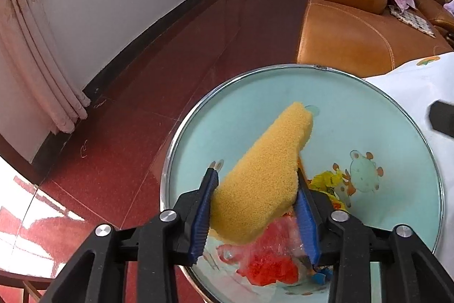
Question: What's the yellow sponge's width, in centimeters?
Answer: 3.4

